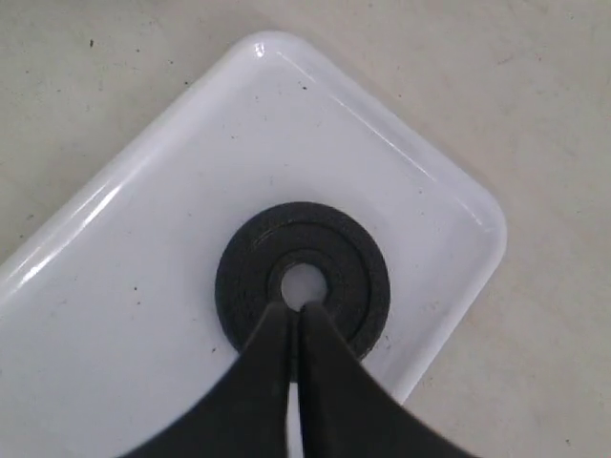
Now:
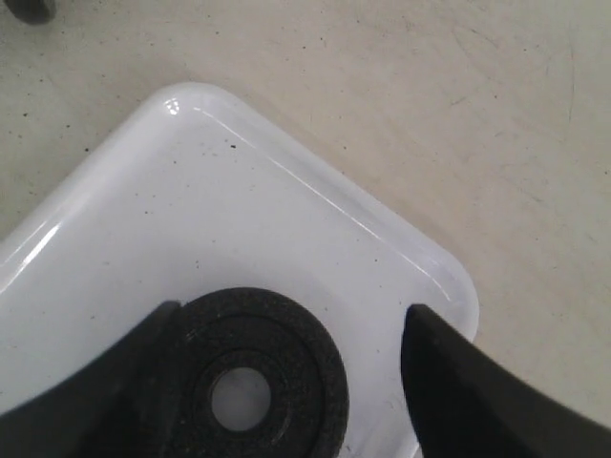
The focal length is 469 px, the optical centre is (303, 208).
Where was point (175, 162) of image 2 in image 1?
[256, 98]
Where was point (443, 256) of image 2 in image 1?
[479, 193]
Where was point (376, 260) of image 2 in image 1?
[421, 191]
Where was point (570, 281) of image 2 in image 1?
[592, 223]
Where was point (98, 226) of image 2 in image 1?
[195, 145]
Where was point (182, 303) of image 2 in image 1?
[259, 211]
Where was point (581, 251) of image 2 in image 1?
[605, 199]
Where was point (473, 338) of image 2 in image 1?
[499, 260]
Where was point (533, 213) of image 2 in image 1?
[564, 163]
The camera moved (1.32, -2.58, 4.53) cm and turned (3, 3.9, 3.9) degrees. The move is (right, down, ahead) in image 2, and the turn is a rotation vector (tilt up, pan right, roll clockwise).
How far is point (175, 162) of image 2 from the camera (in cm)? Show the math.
Same point in image 1: (256, 98)
Lens distortion: small
With the camera's turn undone = (256, 98) rotated by (-3, -3.9, -3.9) degrees = (218, 127)
Parallax in x = 218 - 175 = 43 px
Pixels from centre = 218 - 303 = -85 px
Depth = (focal length * move right - pixels from centre * move ahead) / parallax = (469 * 1.32 - (-85) * 4.53) / 43 = (619.08 - (-385.05)) / 43 = 1004.13 / 43 = 23.4 cm
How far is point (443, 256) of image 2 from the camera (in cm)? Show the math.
Same point in image 1: (479, 193)
Lens distortion: small
With the camera's turn undone = (479, 193) rotated by (-3, -3.9, -3.9) degrees = (443, 207)
Parallax in y = 207 - 256 = -49 px
Pixels from centre = 207 - 208 = -1 px
Depth = (focal length * move down - pixels from centre * move ahead) / parallax = (469 * (-2.58) - (-1) * 4.53) / (-49) = (-1210.02 - (-4.53)) / (-49) = -1205.49 / (-49) = 24.6 cm
